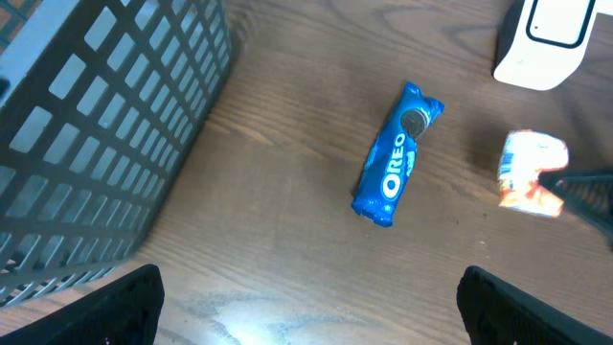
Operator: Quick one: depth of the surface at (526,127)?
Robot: Approximately 43.1 cm.
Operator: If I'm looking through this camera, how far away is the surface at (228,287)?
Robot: I'd say 37.5 cm.
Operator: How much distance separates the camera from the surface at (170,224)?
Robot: Looks like 39.5 cm.
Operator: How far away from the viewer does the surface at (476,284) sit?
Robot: About 8.6 cm.
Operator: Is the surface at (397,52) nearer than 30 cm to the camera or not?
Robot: no
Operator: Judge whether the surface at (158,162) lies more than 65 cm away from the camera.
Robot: no
